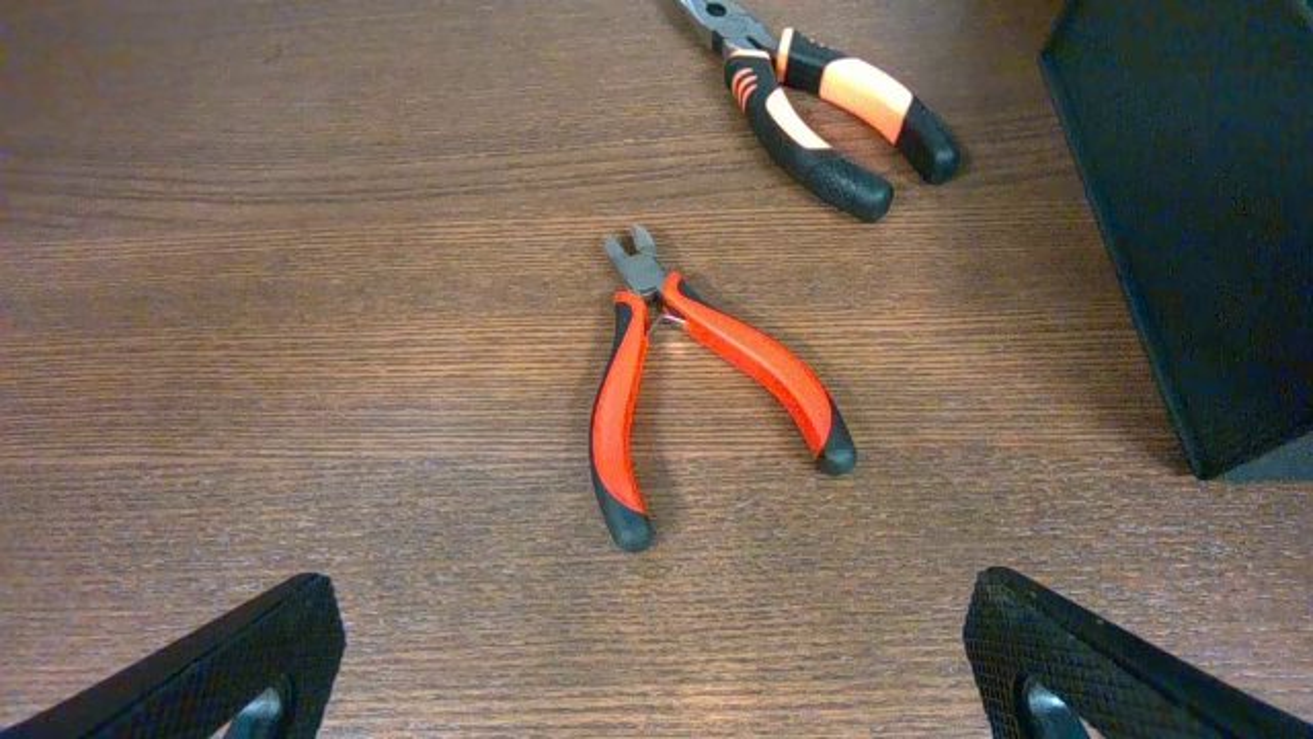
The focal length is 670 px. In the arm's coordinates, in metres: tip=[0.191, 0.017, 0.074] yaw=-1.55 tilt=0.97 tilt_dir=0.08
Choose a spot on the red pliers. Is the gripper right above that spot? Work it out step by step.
Red pliers: pixel (741, 345)
Spot straight below the gripper: (680, 667)
Offset right in the image ≈ 0.020 m
Offset up in the image ≈ 0.089 m
Image right, in the arm's axes = (cos(yaw), sin(yaw)) = (cos(-1.55), sin(-1.55)) = (0.021, -1.000)
Image up, in the arm's axes = (-sin(yaw), cos(yaw)) = (1.000, 0.021)
Move = offset right · image right + offset up · image up = 0.020 · (0.021, -1.000) + 0.089 · (1.000, 0.021) = (0.089, -0.018) m
Target = tip + move = (0.191, 0.017) + (0.089, -0.018) = (0.280, -0.001) m
Distance to move = √(0.089² + (-0.018)²) = 0.091 m
Lined up (within 0.02 m)? 0.091 ≥ 0.02, so no
